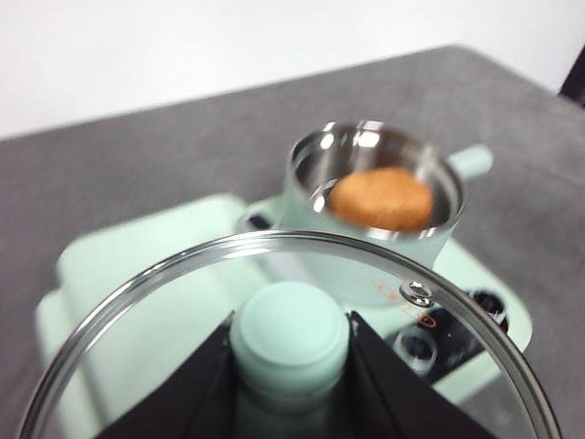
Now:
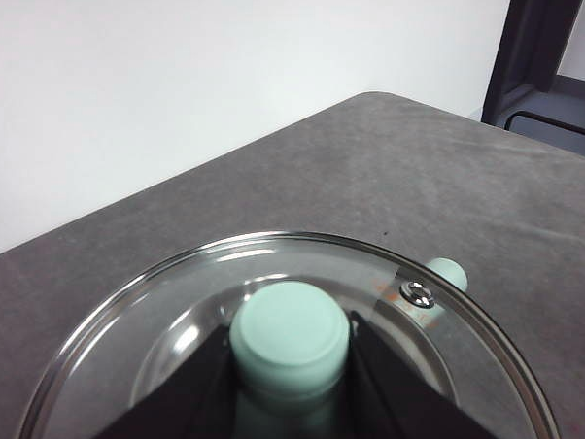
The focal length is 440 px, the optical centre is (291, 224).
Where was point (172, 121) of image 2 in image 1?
[294, 33]
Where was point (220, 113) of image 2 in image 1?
[330, 34]
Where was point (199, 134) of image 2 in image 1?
[310, 49]
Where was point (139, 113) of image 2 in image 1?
[273, 21]
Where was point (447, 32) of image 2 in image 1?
[542, 4]
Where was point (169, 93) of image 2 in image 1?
[298, 10]
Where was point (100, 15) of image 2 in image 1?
out of view
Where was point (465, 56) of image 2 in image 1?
[555, 32]
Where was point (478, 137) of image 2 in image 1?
[541, 99]
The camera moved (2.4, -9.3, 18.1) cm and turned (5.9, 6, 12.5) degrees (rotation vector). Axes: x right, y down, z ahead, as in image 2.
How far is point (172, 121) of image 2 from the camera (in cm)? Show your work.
Same point in image 1: (294, 33)
Lens distortion: small
With the camera's turn undone = (294, 33) rotated by (-5.9, -6, -12.5) degrees = (213, 92)
Parallax in x = 213 - 172 = 41 px
Pixels from centre = 213 - 291 = -78 px
Depth = (focal length * move right - pixels from centre * move ahead) / parallax = (440 * 2.4 - (-78) * 18.1) / 41 = (1056 - (-1411.8)) / 41 = 2467.8 / 41 = 60.2 cm
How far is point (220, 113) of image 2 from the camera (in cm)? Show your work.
Same point in image 1: (330, 34)
Lens distortion: small
With the camera's turn undone = (330, 34) rotated by (-5.9, -6, -12.5) degrees = (248, 86)
Parallax in x = 248 - 220 = 28 px
Pixels from centre = 248 - 291 = -43 px
Depth = (focal length * move right - pixels from centre * move ahead) / parallax = (440 * 2.4 - (-43) * 18.1) / 28 = (1056 - (-778.3)) / 28 = 1834.3 / 28 = 65.5 cm
